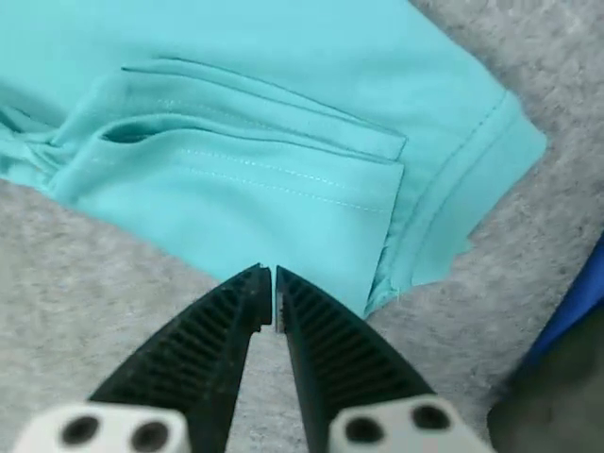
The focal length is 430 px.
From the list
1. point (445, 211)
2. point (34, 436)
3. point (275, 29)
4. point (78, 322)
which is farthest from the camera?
point (78, 322)

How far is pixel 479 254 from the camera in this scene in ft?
0.610

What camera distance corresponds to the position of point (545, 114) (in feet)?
0.529

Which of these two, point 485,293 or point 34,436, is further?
point 485,293

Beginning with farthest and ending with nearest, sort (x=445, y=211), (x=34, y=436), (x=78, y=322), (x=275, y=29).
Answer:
(x=78, y=322)
(x=445, y=211)
(x=275, y=29)
(x=34, y=436)

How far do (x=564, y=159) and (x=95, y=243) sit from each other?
0.196 meters

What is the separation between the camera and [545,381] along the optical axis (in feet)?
0.583

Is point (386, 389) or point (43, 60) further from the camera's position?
point (43, 60)

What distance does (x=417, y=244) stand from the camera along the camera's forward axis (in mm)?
178

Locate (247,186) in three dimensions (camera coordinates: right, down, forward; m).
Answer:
(-0.019, -0.014, 0.169)

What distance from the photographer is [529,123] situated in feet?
0.523

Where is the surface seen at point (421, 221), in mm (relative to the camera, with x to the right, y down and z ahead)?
(51, 0, 174)

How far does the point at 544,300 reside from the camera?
0.640 ft

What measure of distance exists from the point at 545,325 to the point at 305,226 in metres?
0.124

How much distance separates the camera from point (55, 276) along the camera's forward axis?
0.195m

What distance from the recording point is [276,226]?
17.5cm

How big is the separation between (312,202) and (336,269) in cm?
3.1

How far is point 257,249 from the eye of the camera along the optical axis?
17.9 centimetres

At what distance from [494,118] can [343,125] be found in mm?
55

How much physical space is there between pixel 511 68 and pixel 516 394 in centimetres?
13.5

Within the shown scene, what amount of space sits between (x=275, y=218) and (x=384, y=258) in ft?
0.162

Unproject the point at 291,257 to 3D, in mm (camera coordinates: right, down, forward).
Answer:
(-2, 15, 180)
